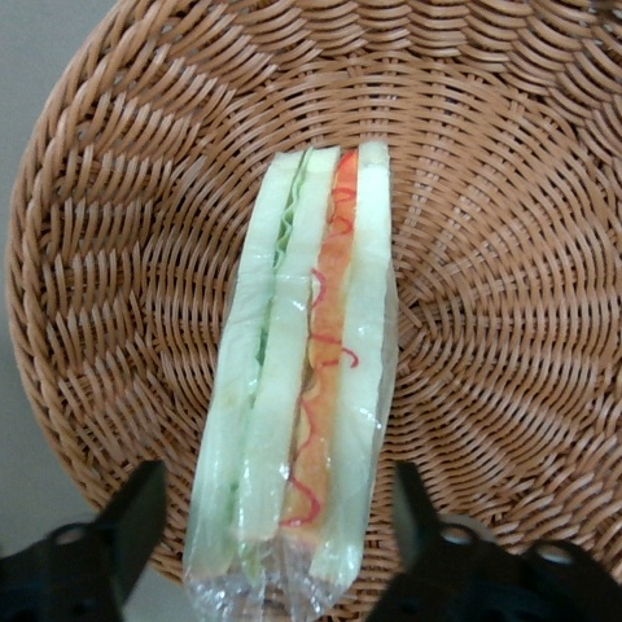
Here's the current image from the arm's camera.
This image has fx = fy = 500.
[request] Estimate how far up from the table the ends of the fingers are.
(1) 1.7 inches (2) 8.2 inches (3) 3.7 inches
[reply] (3) 3.7 inches
